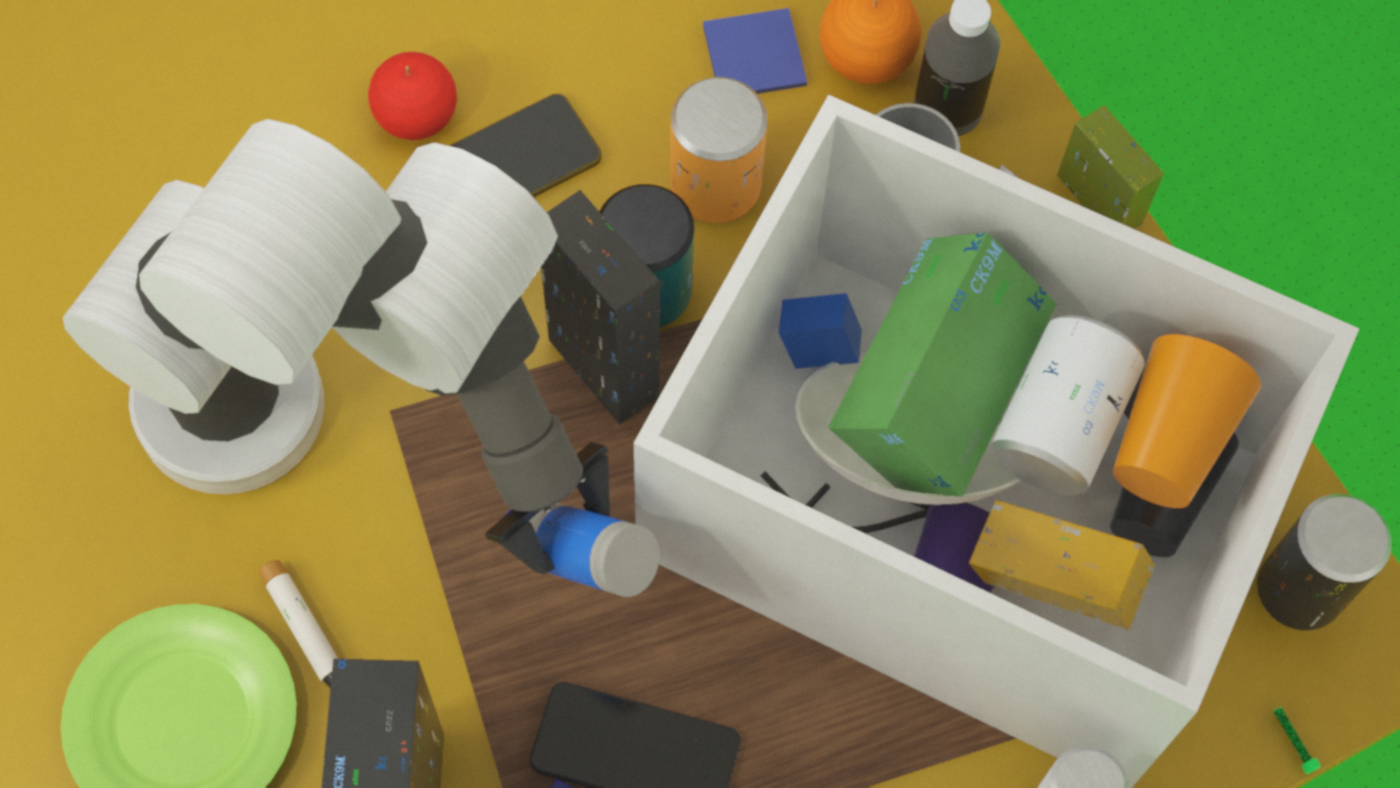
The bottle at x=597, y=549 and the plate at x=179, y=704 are 1 ft apart.
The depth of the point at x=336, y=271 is 4 ft.
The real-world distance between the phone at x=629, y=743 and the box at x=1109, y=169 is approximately 2 ft.
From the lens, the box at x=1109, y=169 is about 6 ft away.
